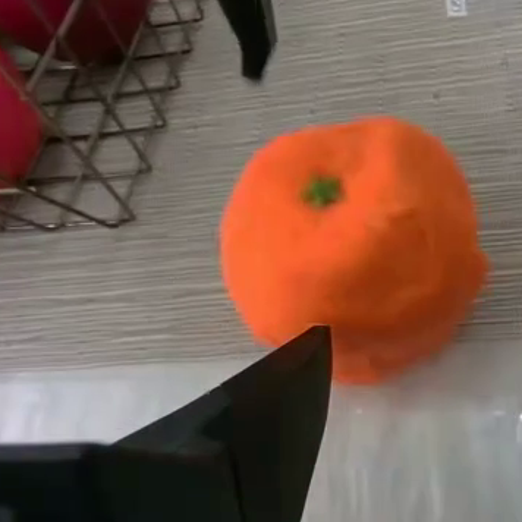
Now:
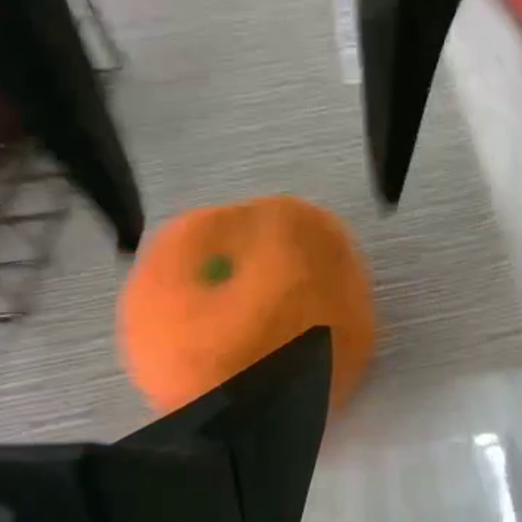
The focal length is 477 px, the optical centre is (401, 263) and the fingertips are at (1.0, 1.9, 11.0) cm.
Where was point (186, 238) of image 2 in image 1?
[292, 158]
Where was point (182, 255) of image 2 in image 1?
[287, 177]
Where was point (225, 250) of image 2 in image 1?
[331, 173]
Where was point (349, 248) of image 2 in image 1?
[455, 186]
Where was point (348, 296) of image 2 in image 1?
[450, 238]
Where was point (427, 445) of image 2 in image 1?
[497, 401]
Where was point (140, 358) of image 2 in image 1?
[237, 281]
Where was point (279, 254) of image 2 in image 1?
[386, 183]
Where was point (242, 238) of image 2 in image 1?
[349, 162]
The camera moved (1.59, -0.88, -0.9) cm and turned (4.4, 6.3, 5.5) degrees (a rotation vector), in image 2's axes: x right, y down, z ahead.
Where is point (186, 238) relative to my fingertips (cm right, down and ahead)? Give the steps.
Match in image 1: (292, 158)
Lens distortion: small
Corrected for the turn = (292, 158) rotated by (-4.4, -6.3, -5.5) degrees = (229, 207)
Parallax in x = 229 - 186 = 43 px
Pixels from centre = 229 - 401 = -172 px
Depth = (focal length * move right - pixels from centre * move ahead) / parallax = (477 * 1.59 - (-172) * (-0.9)) / 43 = (758.43 - 154.8) / 43 = 603.63 / 43 = 14.0 cm
Right of the camera = (x - centre x) * depth / focal length = (186 - 401) * 14.0 / 477 = -6.3 cm
Down from the camera = (y - centre y) * depth / focal length = (238 - 263) * 14.0 / 477 = -0.7 cm
Offset = (right, down, depth) - fingertips = (-6.3, -0.7, 14.0) - (1.0, 1.9, 11.0) = (-7.3, -2.6, 3.0) cm
If I closed now, would that point be between the fingertips? no
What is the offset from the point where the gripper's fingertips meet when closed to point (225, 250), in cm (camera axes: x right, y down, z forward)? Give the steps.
Match in image 1: (331, 173)
Lens distortion: small
Corrected for the turn = (331, 173) rotated by (-4.4, -6.3, -5.5) degrees = (271, 219)
Parallax in x = 271 - 225 = 46 px
Pixels from centre = 271 - 401 = -130 px
Depth = (focal length * move right - pixels from centre * move ahead) / parallax = (477 * 1.59 - (-130) * (-0.9)) / 46 = (758.43 - 117) / 46 = 641.43 / 46 = 13.9 cm
Right of the camera = (x - centre x) * depth / focal length = (225 - 401) * 13.9 / 477 = -5.1 cm
Down from the camera = (y - centre y) * depth / focal length = (250 - 263) * 13.9 / 477 = -0.4 cm
Offset = (right, down, depth) - fingertips = (-5.1, -0.4, 13.9) - (1.0, 1.9, 11.0) = (-6.1, -2.3, 2.9) cm
If I closed now, would that point be between the fingertips? no
